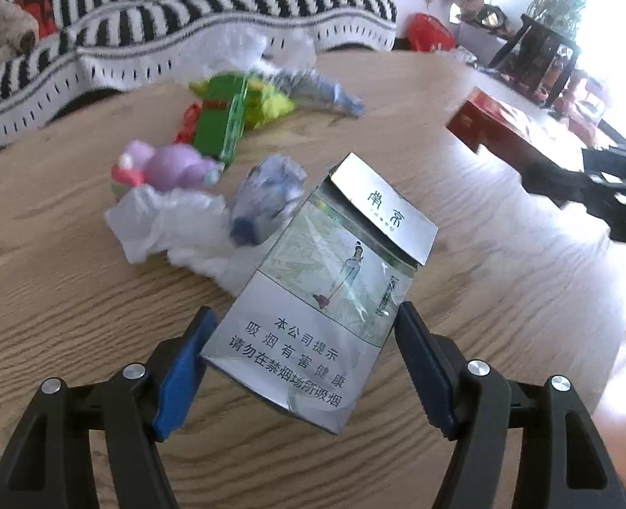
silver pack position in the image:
(327, 296)
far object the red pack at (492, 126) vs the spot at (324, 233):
The red pack at (492, 126).
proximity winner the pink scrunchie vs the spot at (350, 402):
Not in this picture.
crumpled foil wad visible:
True.
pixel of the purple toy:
(171, 166)
